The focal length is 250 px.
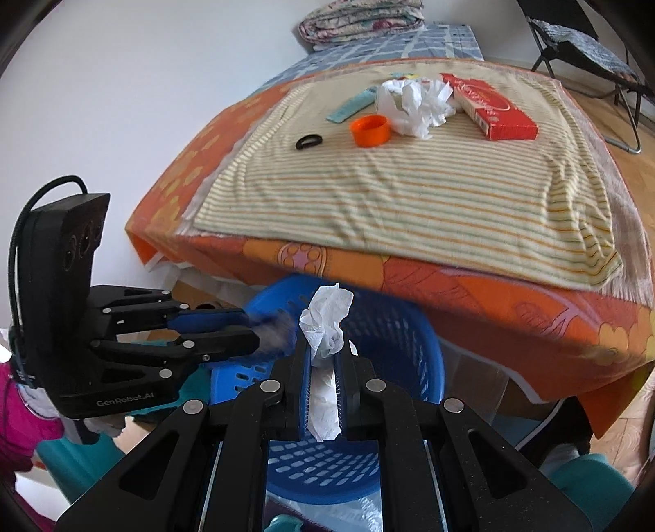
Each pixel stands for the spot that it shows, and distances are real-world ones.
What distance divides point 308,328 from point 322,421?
5.0 cm

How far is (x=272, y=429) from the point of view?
6.6 centimetres

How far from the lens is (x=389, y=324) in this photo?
12.53 inches

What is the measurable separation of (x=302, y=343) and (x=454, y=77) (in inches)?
15.20

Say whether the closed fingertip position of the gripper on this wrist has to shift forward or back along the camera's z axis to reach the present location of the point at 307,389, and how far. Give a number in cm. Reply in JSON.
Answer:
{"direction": "back", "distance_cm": 4.8}

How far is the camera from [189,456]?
1.78 inches

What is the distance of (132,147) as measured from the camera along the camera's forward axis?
61.9 cm

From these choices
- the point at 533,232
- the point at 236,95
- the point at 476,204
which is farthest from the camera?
the point at 236,95

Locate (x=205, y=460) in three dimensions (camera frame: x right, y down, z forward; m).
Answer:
(-0.034, 0.055, 0.052)

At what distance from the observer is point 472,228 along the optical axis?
175mm

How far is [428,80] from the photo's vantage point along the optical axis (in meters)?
0.290

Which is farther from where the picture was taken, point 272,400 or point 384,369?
point 384,369

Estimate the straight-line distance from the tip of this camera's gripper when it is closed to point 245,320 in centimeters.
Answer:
7.5

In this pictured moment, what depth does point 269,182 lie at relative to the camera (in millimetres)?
308

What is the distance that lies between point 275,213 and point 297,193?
0.110 feet

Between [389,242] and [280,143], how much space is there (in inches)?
10.48

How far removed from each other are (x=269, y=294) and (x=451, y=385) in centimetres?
34.1

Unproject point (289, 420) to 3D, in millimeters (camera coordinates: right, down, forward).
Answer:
(-10, 46, 68)

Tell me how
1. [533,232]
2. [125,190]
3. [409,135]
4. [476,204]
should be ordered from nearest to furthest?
[533,232]
[476,204]
[409,135]
[125,190]

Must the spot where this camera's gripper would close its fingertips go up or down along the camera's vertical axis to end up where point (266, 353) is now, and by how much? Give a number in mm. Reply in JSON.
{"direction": "down", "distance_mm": 21}

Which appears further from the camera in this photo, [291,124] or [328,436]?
[291,124]

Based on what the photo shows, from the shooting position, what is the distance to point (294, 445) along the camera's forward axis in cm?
29.2

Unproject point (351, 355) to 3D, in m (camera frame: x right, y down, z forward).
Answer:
(0.012, 0.033, 0.096)

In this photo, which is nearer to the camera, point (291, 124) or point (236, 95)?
point (291, 124)

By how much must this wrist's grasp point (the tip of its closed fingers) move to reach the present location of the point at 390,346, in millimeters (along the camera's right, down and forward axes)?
(113, 87, 269)

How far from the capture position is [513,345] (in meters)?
0.168

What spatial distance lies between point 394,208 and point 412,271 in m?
0.063
